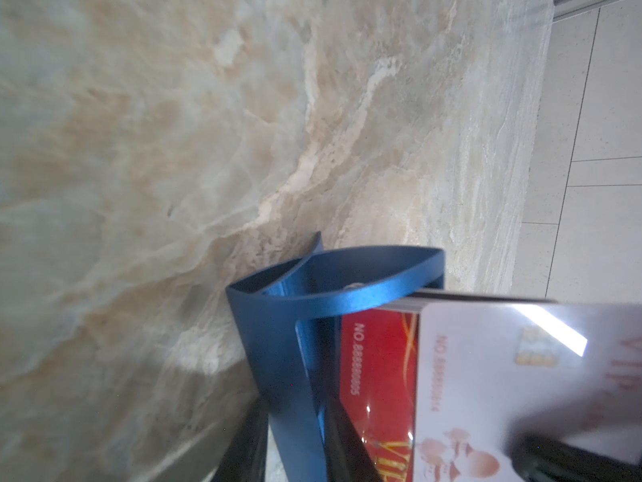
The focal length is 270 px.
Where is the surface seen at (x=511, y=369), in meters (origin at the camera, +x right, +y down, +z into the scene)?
(0.056, 0.036, 0.084)

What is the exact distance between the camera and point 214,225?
0.07 meters

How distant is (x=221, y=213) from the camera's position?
0.07 m

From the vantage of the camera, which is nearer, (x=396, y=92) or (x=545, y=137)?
(x=396, y=92)

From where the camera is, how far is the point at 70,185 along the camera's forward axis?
1.90 inches

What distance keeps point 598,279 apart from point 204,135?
27.41 inches

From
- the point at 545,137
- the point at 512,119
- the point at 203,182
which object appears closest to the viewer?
the point at 203,182

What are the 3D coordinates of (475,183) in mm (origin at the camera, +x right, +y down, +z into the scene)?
(134, -46, 254)

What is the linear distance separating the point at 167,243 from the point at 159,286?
1.0cm

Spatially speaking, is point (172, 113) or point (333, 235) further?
point (333, 235)

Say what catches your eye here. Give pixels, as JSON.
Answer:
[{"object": "blue stand", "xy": [279, 342]}, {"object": "pale card", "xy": [506, 396]}]

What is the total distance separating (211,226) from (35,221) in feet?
0.11

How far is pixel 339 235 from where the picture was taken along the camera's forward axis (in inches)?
4.54

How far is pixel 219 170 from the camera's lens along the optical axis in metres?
0.07

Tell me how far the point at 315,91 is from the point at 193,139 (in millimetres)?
49

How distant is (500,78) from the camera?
0.27 meters

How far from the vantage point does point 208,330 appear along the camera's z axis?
72 mm

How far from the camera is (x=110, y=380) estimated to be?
5.5 cm
